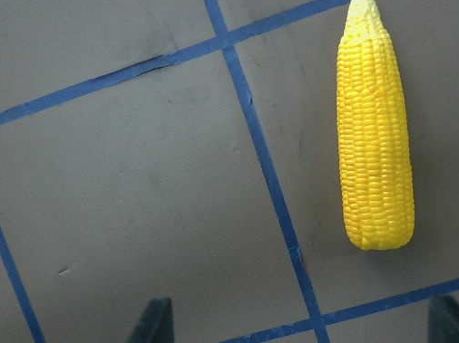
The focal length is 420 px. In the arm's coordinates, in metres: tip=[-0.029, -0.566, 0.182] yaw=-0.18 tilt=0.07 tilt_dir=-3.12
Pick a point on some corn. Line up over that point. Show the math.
Corn: at (372, 120)
Spot straight below the gripper: (295, 201)
Gap right in the picture ≈ 0.051 m
Gap up in the picture ≈ 0.066 m
Picture right, in the arm's axes = (cos(yaw), sin(yaw)) = (cos(-0.18), sin(-0.18)) = (0.984, -0.179)
Picture up, in the arm's axes = (-sin(yaw), cos(yaw)) = (0.179, 0.984)
Move = gap right × picture right + gap up × picture up = 0.051 × (0.984, -0.179) + 0.066 × (0.179, 0.984) = (0.062, 0.056) m
New position = tip + move = (-0.029, -0.566) + (0.062, 0.056) = (0.033, -0.510) m
Distance to move = √(0.062² + 0.056²) = 0.084 m
Lined up to begin with (within 0.02 m)? 0.084 ≥ 0.02, so no
